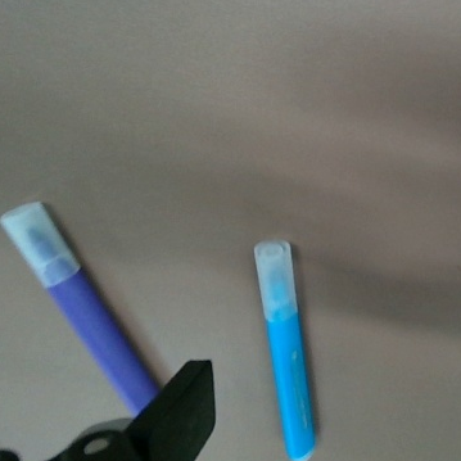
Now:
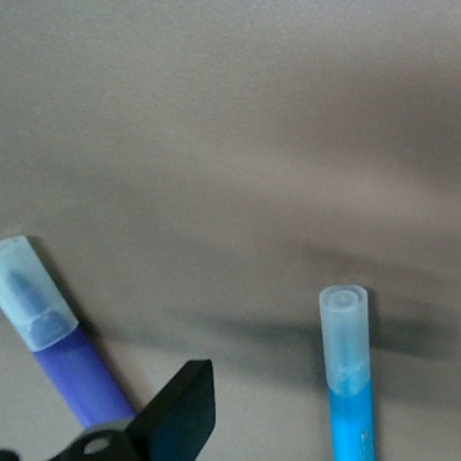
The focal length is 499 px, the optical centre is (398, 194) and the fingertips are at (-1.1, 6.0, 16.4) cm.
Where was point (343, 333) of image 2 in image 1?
[273, 275]
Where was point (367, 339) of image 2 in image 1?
[292, 278]
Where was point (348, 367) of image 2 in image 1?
[278, 301]
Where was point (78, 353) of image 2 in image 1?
[80, 291]
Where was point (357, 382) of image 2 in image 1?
[286, 312]
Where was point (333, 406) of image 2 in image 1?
[269, 329]
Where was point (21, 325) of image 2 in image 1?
[37, 267]
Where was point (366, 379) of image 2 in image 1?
[294, 310]
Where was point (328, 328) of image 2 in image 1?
[261, 271]
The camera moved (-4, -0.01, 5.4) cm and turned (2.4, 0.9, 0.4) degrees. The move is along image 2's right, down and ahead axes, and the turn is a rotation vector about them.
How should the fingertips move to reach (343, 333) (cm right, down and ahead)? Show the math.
Same point in image 1: (273, 275)
Lens distortion: small
With the camera's turn undone = (273, 275) rotated by (-2.4, -0.9, -0.4) degrees = (264, 298)
Shift in x = 264 - 343 = -79 px
Pixels from centre = 264 - 398 = -134 px
Depth = (focal length * move right - pixels from centre * move ahead) / shift = (499 * (-4) - (-134) * 5.4) / (-79) = (-1996 - (-723.6)) / (-79) = -1272.4 / (-79) = 16.1 cm
Right of the camera = (x - centre x) * depth / focal length = (343 - 398) * 16.1 / 499 = -1.8 cm
Down from the camera = (y - centre y) * depth / focal length = (333 - 194) * 16.1 / 499 = 4.5 cm
From the fingertips = (right, down, depth) - fingertips = (-1.8, 4.5, 16.1) - (-1.1, 6.0, 16.4) = (-0.7, -1.5, -0.3) cm
Would the fingertips close on that exact spot? maybe
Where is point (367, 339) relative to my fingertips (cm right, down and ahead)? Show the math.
Same point in image 1: (292, 278)
Lens distortion: small
With the camera's turn undone = (292, 278) rotated by (-2.4, -0.9, -0.4) degrees = (284, 301)
Shift in x = 284 - 367 = -83 px
Pixels from centre = 284 - 398 = -114 px
Depth = (focal length * move right - pixels from centre * move ahead) / shift = (499 * (-4) - (-114) * 5.4) / (-83) = (-1996 - (-615.6)) / (-83) = -1380.4 / (-83) = 16.6 cm
Right of the camera = (x - centre x) * depth / focal length = (367 - 398) * 16.6 / 499 = -1.0 cm
Down from the camera = (y - centre y) * depth / focal length = (339 - 194) * 16.6 / 499 = 4.8 cm
From the fingertips = (right, down, depth) - fingertips = (-1.0, 4.8, 16.6) - (-1.1, 6.0, 16.4) = (0.1, -1.2, 0.2) cm
Would the fingertips close on that exact spot? maybe
